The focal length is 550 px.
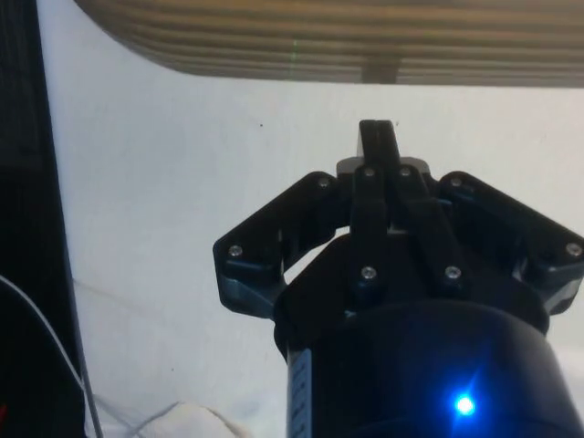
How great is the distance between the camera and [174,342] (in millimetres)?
703

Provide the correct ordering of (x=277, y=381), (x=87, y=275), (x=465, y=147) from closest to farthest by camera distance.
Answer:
(x=465, y=147)
(x=87, y=275)
(x=277, y=381)

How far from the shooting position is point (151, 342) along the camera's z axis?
0.70 meters

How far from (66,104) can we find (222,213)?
0.561 ft

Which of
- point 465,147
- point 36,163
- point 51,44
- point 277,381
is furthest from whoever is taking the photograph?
point 36,163

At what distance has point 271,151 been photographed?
0.50 meters

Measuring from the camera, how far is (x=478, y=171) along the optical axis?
507mm

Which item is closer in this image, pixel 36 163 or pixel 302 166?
pixel 302 166

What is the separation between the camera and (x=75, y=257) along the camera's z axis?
605mm

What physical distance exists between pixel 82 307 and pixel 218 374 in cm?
20.0

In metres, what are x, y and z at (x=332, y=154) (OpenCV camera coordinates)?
(0.035, -0.067, 0.501)

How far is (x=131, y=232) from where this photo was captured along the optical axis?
0.58m

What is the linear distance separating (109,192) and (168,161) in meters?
0.07

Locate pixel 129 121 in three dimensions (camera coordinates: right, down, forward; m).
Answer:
(-0.144, -0.094, 0.489)

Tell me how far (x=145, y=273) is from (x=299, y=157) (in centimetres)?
23.4

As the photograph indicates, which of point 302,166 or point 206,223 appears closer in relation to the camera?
point 302,166

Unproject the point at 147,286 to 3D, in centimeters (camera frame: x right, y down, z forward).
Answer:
(-16.6, 6.5, 63.3)

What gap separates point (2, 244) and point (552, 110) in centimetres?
142.1

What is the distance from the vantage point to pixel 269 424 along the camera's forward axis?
82.3 cm

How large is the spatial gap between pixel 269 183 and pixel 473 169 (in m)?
0.19

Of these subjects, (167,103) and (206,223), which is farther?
(206,223)

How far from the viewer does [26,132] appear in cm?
144.6

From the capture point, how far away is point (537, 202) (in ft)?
1.74
